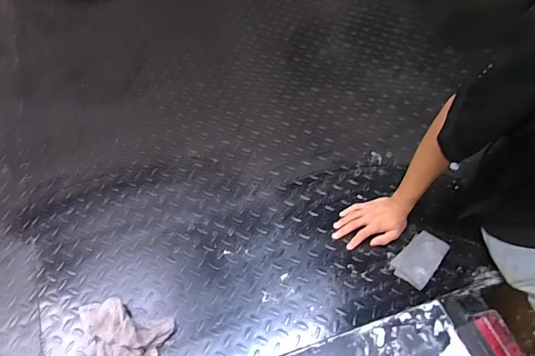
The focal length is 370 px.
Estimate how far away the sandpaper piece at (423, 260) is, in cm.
78.1
